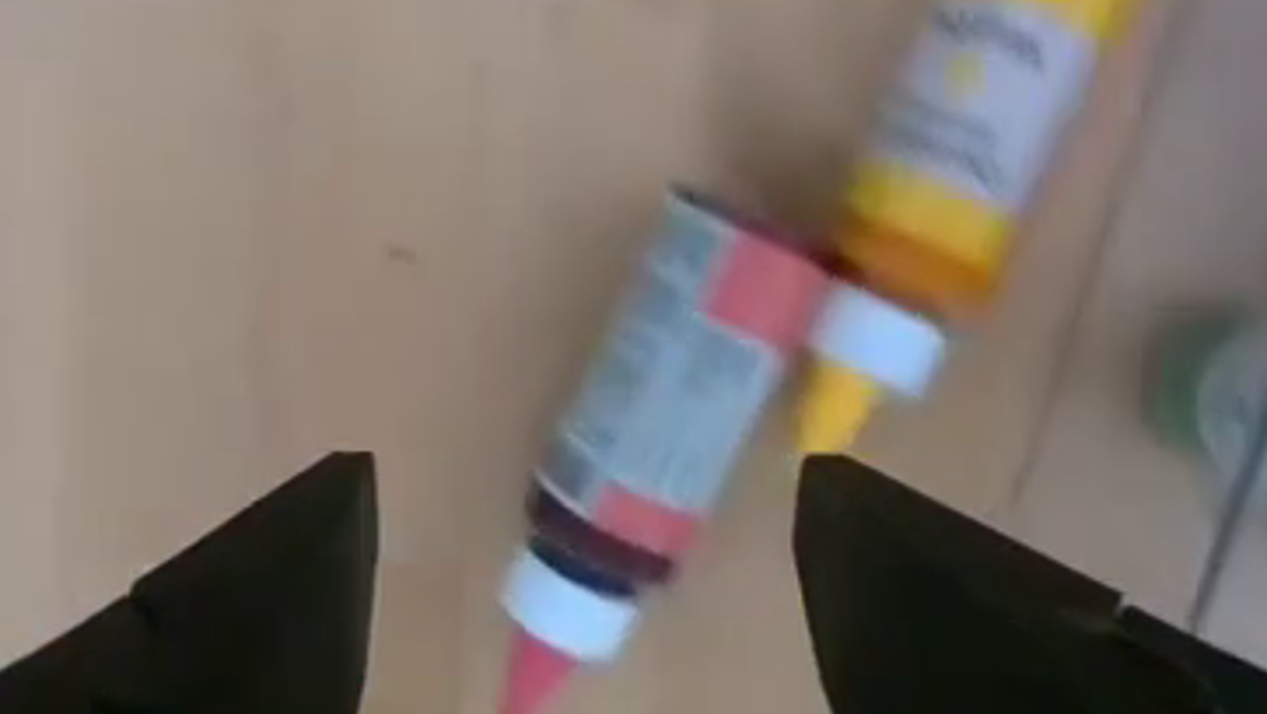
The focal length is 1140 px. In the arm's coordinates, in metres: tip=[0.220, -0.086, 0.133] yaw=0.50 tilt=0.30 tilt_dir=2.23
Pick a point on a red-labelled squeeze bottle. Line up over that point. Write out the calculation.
Red-labelled squeeze bottle: at (628, 446)
Going straight down, the gripper lands at: (561, 357)
Offset right in the picture ≈ 0.013 m
Offset up in the picture ≈ -0.014 m
Picture right, in the arm's axes = (cos(yaw), sin(yaw)) = (cos(0.50), sin(0.50)) = (0.878, 0.479)
Picture up, in the arm's axes = (-sin(yaw), cos(yaw)) = (-0.479, 0.878)
Move = offset right × picture right + offset up × picture up = 0.013 × (0.878, 0.479) + (-0.014) × (-0.479, 0.878) = (0.018, -0.006) m
Goal = tip + move = (0.220, -0.086) + (0.018, -0.006) = (0.238, -0.092) m
Distance to move = √(0.018² + (-0.006)²) = 0.019 m
Lined up before moving (within 0.02 m)? 0.019 < 0.02, so yes
